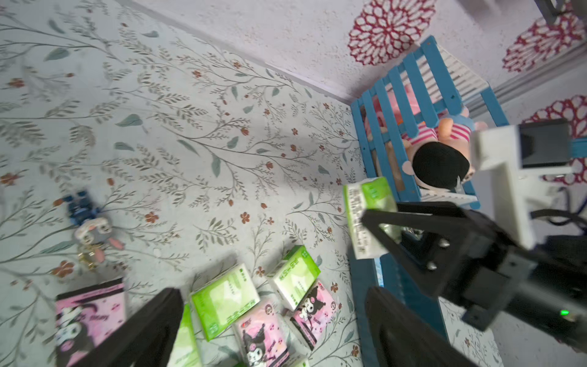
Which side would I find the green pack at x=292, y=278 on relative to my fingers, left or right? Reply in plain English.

My answer: right.

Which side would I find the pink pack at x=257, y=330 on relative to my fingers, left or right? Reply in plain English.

My answer: left.

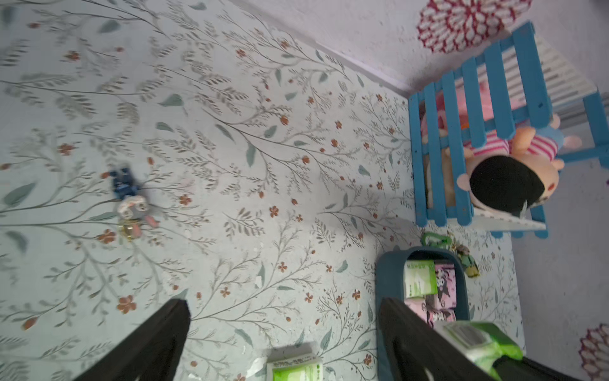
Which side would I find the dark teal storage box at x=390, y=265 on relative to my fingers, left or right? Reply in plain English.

My answer: right.

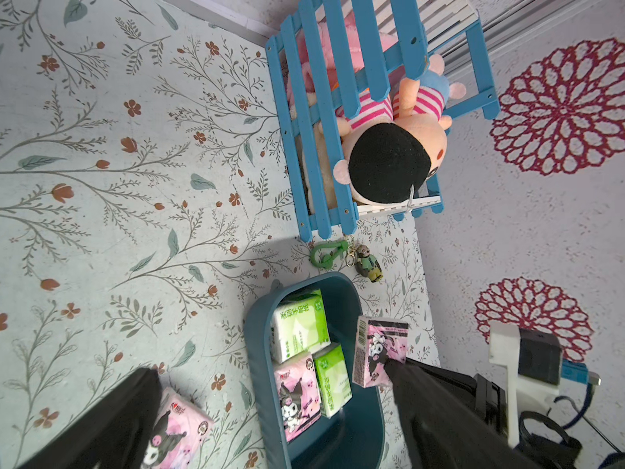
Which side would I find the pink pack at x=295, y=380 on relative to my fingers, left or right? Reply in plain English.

My answer: right.

